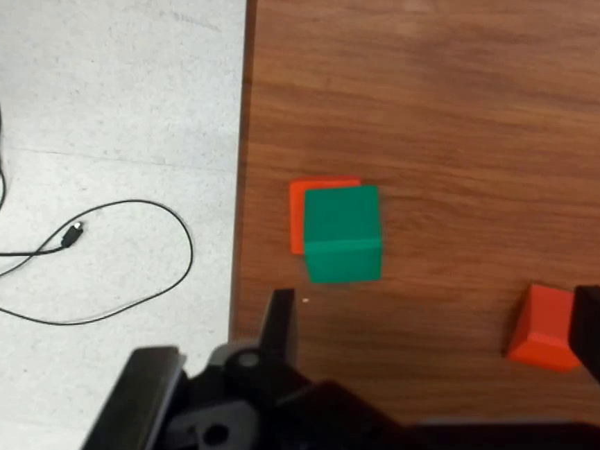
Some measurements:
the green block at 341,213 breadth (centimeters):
2.9
